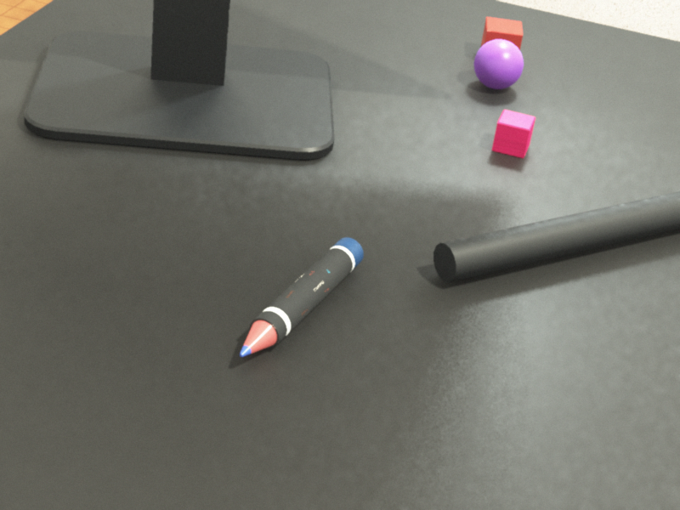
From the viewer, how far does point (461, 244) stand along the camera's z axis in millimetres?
782

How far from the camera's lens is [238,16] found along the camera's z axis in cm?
110.4

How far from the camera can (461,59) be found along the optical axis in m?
1.08

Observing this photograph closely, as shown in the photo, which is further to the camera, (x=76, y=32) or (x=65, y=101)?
(x=76, y=32)

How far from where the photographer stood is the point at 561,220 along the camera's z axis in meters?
0.82

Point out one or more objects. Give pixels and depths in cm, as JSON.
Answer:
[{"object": "ball", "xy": [498, 64], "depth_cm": 101.3}, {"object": "marker", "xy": [303, 296], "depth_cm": 73.0}]

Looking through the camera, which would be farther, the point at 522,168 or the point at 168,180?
the point at 522,168

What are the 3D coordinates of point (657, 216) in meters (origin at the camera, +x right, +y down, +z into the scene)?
(0.212, -0.026, 0.851)

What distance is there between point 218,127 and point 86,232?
15.6 centimetres

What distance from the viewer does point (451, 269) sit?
2.557 feet

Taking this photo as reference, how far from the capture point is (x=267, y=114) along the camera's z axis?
0.93m

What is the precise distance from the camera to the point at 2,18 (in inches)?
110.30

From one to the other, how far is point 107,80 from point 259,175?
0.16 meters

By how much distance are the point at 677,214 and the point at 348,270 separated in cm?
24.2

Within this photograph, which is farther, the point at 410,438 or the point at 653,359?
the point at 653,359

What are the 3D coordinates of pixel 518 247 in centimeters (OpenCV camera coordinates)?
(11.2, -0.5, 79.7)

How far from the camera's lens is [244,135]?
901mm

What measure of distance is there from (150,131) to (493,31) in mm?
328
